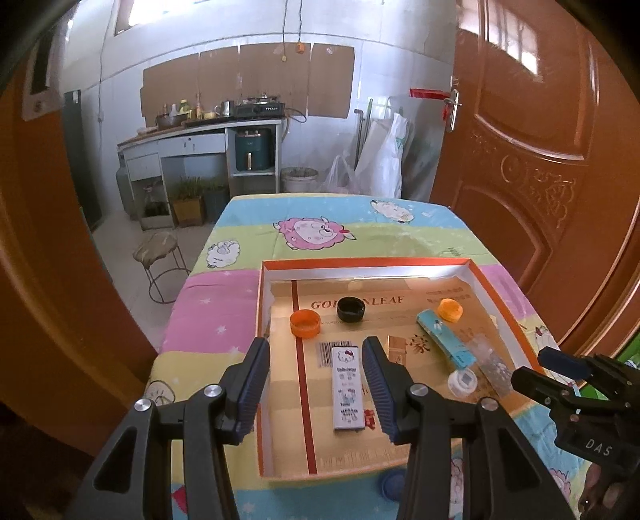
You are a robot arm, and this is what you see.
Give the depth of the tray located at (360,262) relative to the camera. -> 0.30 m
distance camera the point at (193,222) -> 1.63 m
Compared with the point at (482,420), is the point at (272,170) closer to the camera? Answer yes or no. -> no
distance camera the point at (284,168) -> 1.83 m
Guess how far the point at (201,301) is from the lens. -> 0.27 m
